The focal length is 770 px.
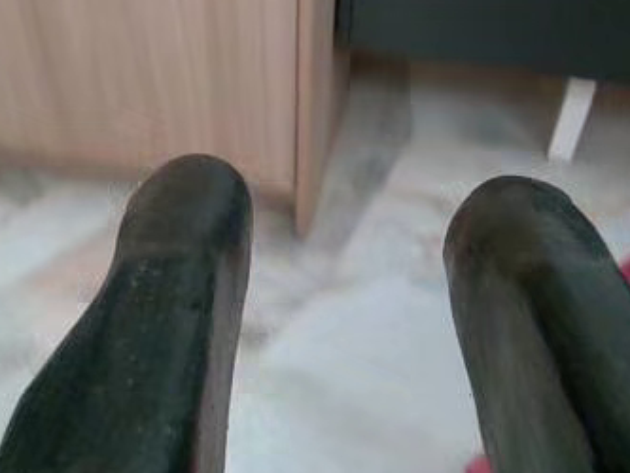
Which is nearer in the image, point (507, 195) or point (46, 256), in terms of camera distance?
point (507, 195)

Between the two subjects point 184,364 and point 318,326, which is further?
point 318,326

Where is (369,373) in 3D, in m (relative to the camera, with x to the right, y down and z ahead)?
(0.068, 0.172, 0.986)

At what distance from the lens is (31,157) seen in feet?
3.70

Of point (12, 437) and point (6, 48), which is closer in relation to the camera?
point (12, 437)

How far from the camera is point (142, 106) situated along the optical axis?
3.303 feet

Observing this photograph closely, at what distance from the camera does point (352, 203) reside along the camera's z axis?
1196 mm

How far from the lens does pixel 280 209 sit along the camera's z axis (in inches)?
46.03

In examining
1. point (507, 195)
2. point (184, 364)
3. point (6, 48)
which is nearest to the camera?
point (184, 364)

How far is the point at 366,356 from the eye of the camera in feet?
3.29

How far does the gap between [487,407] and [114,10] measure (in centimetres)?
89.4

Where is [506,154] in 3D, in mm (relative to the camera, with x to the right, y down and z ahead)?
(318, -138, 1288)

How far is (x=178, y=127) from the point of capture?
1022mm

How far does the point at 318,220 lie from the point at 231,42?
35.4cm

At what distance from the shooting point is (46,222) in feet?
3.75

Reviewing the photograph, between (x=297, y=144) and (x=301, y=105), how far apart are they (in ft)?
0.22

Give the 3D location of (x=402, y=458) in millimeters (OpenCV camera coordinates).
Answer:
(99, 256, 911)

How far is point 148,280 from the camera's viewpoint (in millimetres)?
73

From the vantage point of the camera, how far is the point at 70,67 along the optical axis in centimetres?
97.7

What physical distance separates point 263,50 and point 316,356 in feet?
1.29

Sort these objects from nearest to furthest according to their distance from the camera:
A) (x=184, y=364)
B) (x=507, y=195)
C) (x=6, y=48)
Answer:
1. (x=184, y=364)
2. (x=507, y=195)
3. (x=6, y=48)

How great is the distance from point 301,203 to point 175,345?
40.07 inches

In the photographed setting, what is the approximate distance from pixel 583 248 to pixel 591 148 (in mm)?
1299
